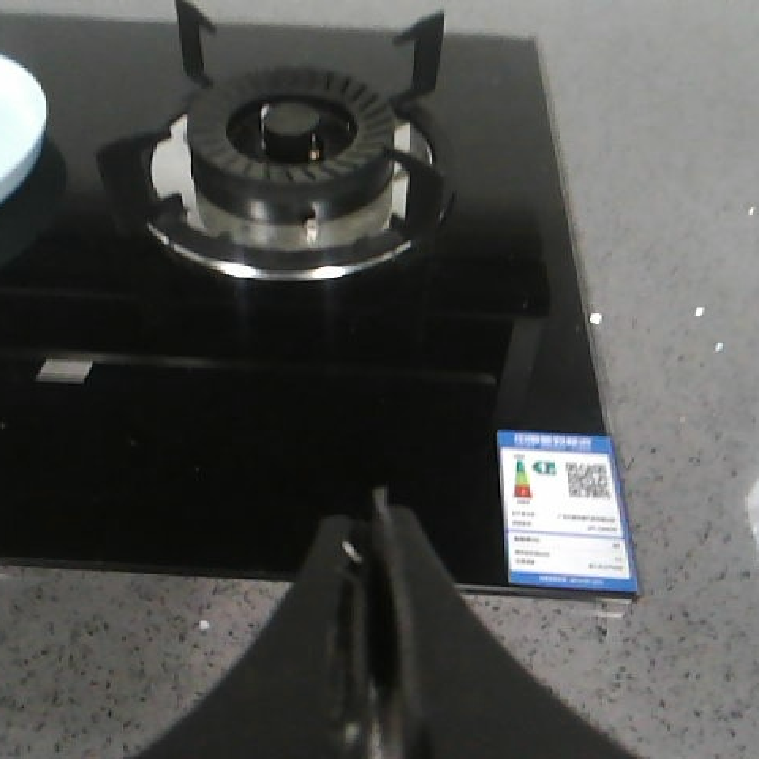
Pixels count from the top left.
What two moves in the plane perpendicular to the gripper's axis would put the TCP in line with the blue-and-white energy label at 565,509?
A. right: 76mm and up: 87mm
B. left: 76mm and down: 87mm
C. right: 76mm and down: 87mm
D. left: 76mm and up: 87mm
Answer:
C.
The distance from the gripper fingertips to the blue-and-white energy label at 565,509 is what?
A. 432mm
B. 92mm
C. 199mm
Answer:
C.
